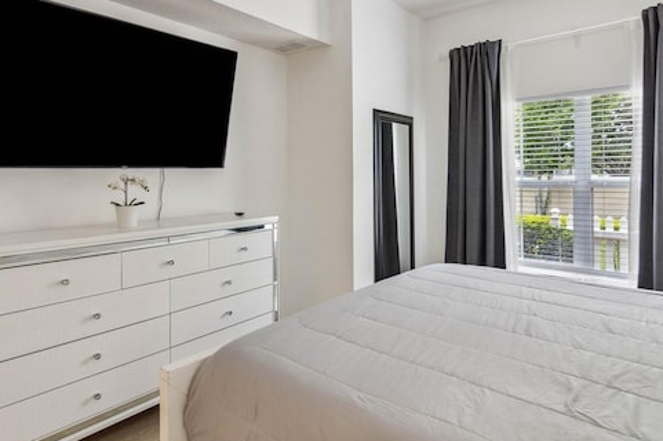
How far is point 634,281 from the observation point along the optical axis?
10.2ft

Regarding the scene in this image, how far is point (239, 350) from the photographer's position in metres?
1.35

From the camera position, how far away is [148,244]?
2.13m

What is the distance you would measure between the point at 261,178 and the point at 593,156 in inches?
100

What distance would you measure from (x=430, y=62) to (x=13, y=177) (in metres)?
3.39

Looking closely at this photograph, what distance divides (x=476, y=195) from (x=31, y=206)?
10.3 feet

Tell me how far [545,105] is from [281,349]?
310 cm

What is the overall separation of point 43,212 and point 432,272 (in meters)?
2.10

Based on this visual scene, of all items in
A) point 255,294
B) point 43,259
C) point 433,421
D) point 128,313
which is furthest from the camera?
point 255,294

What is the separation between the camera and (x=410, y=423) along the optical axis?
978 millimetres

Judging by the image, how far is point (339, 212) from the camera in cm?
330

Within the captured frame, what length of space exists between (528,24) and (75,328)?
3757mm

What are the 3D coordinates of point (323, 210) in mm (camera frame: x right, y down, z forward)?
(-72, -87, 3401)

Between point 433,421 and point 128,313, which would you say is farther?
point 128,313

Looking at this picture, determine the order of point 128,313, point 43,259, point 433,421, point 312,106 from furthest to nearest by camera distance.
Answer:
point 312,106 → point 128,313 → point 43,259 → point 433,421

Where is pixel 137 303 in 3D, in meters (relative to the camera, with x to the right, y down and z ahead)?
(-0.97, 0.41, 2.10)

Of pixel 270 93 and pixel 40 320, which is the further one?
pixel 270 93

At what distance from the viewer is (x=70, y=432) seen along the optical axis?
1.88 meters

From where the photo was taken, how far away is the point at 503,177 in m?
3.54

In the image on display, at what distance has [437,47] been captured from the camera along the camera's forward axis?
12.8 ft

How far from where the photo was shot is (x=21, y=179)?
2071 millimetres

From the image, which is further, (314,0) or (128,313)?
(314,0)

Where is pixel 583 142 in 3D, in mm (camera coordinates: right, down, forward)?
(1927, -602, 3320)
